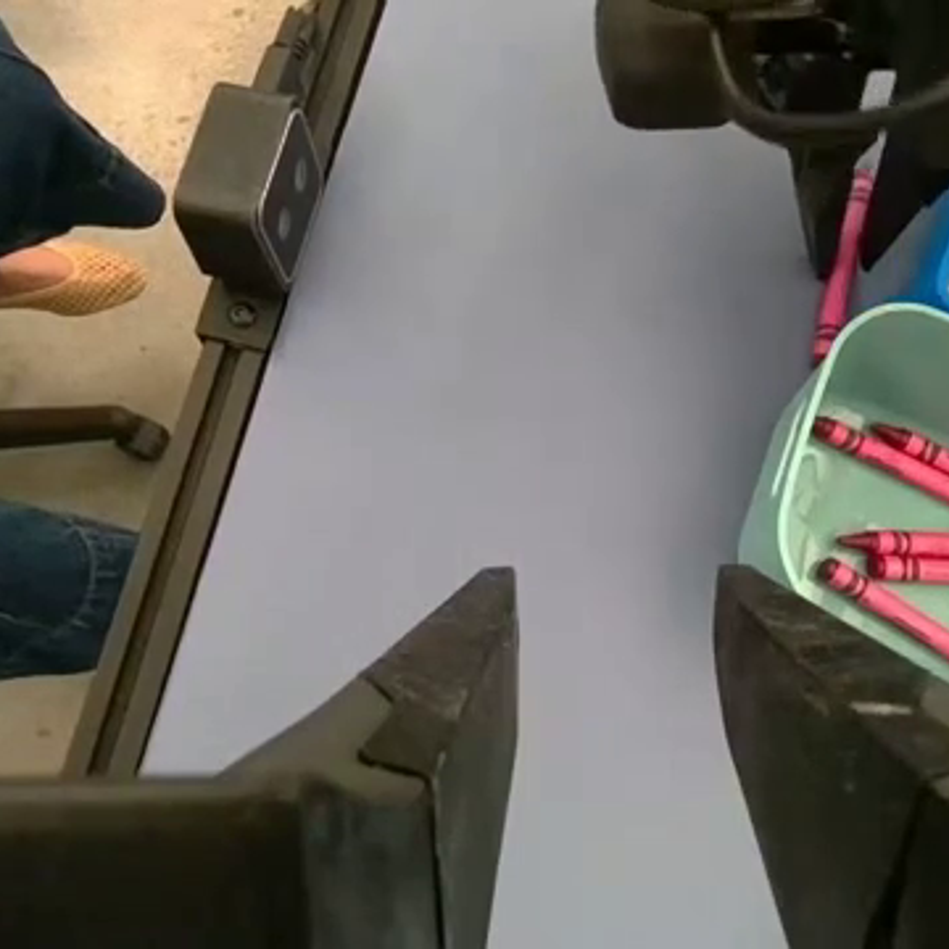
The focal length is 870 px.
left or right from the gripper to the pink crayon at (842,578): Right
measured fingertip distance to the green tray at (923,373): 210 millimeters
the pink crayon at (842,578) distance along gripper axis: 158 millimeters
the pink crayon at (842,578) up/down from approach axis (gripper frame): 76 millimeters down
